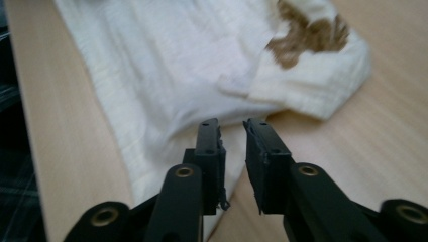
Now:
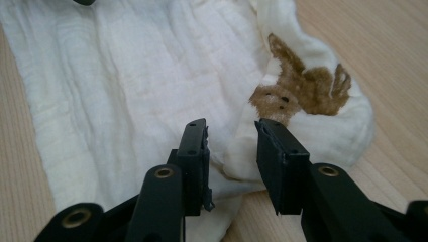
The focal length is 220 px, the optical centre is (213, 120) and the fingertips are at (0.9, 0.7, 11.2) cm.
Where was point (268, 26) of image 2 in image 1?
out of view
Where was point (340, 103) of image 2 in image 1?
[340, 48]
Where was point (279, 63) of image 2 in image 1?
[287, 23]
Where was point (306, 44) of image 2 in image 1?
[309, 1]
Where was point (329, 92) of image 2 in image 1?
[330, 38]
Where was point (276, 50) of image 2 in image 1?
[284, 14]
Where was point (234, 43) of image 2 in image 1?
[249, 13]
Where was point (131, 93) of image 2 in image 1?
[167, 55]
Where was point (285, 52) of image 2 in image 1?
[291, 14]
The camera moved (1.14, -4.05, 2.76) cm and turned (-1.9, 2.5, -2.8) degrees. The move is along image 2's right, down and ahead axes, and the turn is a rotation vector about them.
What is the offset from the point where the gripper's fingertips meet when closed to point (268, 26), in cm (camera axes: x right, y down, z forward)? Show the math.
Same point in image 1: out of view, so can't triangulate
Depth ≈ 15.0 cm
Right of the camera = (x - centre x) × depth / focal length = (268 - 213) × 15.0 / 220 = 3.8 cm
Down from the camera = (y - centre y) × depth / focal length = (26 - 120) × 15.0 / 220 = -6.4 cm
Offset = (right, down, depth) - fingertips = (3.8, -6.4, 15.0) - (0.9, 0.7, 11.2) = (2.9, -7.1, 3.8) cm
Between the fingers? no
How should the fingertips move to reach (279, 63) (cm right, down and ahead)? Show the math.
Same point in image 1: (287, 23)
Lens distortion: small
Without the rotation = (287, 23) rotated by (1.9, -2.5, 2.8) degrees = (282, 19)
Disparity in y = 19 - 63 = -44 px
Pixels from centre = 19 - 120 = -101 px
Depth = (focal length × move down - pixels from centre × move ahead) / disparity = (220 × (-4.05) - (-101) × 2.76) / (-44) = (-891 - (-278.76)) / (-44) = -612.24 / (-44) = 13.9 cm
Right of the camera = (x - centre x) × depth / focal length = (279 - 213) × 13.9 / 220 = 4.2 cm
Down from the camera = (y - centre y) × depth / focal length = (63 - 120) × 13.9 / 220 = -3.6 cm
Offset = (right, down, depth) - fingertips = (4.2, -3.6, 13.9) - (0.9, 0.7, 11.2) = (3.3, -4.3, 2.7) cm
Between the fingers? no
